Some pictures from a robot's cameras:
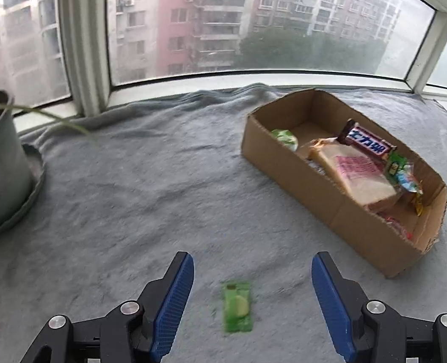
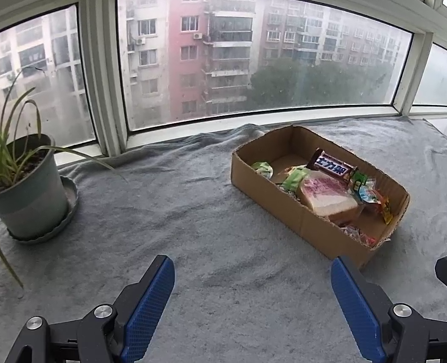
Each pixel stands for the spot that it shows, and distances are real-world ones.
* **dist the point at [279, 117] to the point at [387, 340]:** 23.3 in
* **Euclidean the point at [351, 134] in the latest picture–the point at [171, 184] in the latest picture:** 18.1 in
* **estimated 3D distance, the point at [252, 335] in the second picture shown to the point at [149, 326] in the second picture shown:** 8.3 in
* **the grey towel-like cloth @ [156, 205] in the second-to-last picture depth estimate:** 10.9 in
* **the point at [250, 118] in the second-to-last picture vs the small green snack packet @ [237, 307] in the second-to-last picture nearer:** the small green snack packet @ [237, 307] in the second-to-last picture
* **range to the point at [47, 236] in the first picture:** 9.2 in
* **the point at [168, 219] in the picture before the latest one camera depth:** 10.5 in
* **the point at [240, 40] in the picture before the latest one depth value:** 16.6 in
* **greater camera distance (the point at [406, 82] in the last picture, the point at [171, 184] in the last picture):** the point at [406, 82] in the last picture
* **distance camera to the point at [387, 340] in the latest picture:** 2.2 in
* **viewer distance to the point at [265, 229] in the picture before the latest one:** 10.6 in
